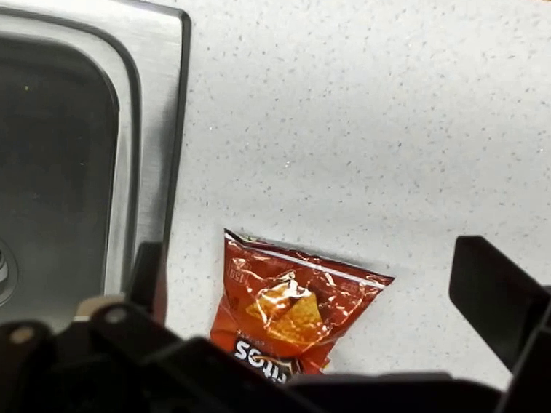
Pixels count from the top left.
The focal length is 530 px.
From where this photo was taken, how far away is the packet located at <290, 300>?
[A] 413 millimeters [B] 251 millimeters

A

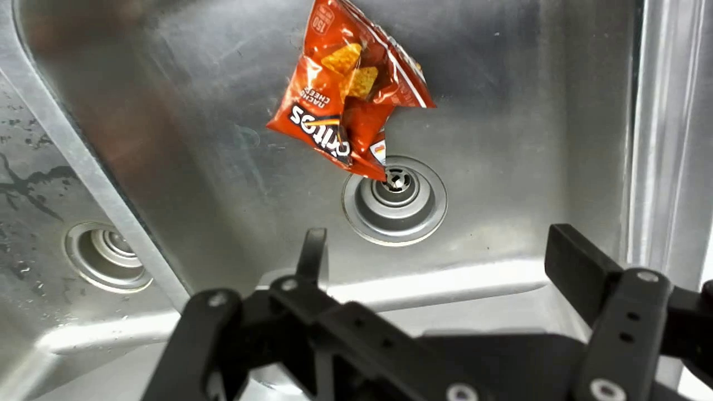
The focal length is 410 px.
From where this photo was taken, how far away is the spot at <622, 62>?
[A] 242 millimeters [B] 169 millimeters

A

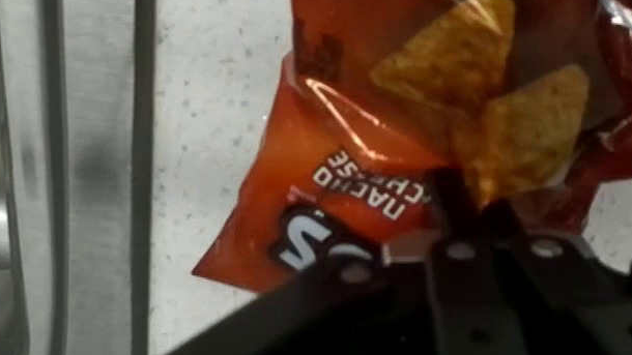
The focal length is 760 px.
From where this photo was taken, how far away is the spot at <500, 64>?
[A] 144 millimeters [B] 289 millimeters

A

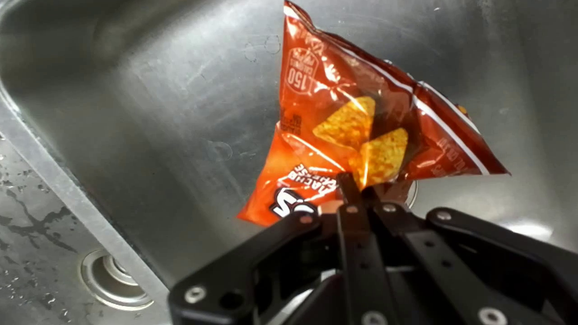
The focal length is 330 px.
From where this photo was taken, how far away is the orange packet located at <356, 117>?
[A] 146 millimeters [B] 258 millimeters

A

